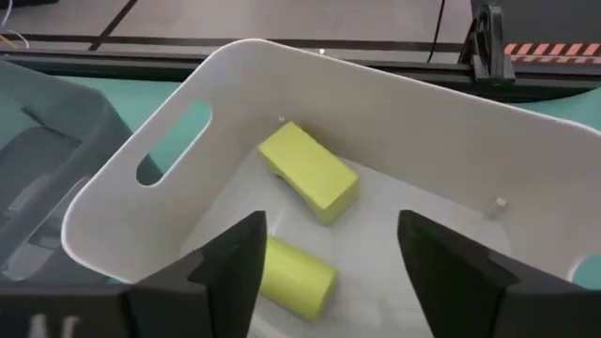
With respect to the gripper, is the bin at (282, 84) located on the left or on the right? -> Should be left.
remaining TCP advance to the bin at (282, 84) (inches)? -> Something like 3.6 inches.
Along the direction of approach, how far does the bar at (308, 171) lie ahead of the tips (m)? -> 0.069 meters or so.
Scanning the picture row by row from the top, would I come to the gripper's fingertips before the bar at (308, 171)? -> No.
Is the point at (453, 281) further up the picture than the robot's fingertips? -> No.
